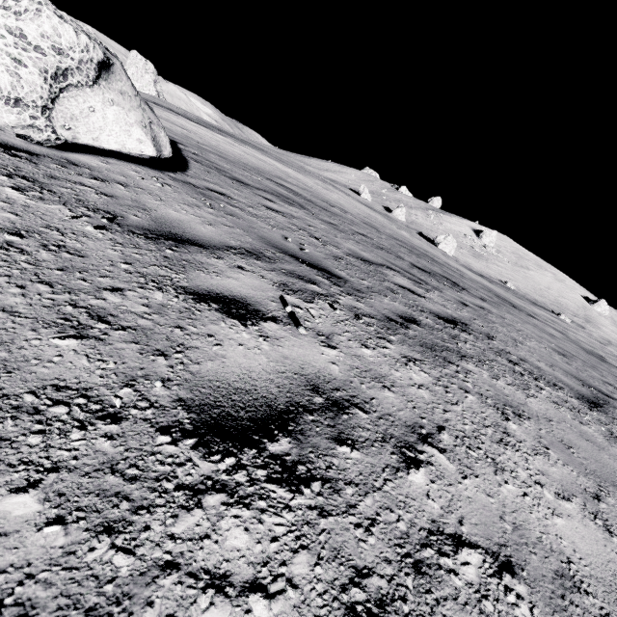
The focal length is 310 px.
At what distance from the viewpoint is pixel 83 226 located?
7.93ft

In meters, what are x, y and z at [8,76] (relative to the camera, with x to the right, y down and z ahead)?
(-2.87, -2.22, 2.95)

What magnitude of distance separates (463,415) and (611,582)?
96cm

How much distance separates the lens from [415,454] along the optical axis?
5.41 ft

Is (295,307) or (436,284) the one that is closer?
(295,307)

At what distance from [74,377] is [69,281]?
80cm

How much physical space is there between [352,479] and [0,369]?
57.9 inches

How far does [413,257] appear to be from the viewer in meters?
11.2

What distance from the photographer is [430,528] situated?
1299mm

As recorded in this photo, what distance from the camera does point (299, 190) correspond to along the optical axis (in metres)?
13.1

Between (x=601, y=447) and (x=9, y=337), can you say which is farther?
(x=601, y=447)

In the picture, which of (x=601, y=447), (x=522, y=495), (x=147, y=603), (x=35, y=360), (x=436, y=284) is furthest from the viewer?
(x=436, y=284)

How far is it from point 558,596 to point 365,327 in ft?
6.34

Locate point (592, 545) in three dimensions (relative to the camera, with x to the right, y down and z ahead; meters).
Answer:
(1.49, 1.24, 1.62)

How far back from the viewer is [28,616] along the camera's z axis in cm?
70

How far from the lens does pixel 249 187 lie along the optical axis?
782cm

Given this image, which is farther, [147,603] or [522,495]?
[522,495]

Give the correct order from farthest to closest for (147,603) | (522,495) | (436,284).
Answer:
(436,284) → (522,495) → (147,603)

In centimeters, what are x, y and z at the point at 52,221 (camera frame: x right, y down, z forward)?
(-190, -65, 229)

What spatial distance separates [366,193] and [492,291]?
41695mm

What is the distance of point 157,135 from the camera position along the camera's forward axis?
4.27 m

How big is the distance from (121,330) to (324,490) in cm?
126

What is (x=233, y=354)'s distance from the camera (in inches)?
70.2
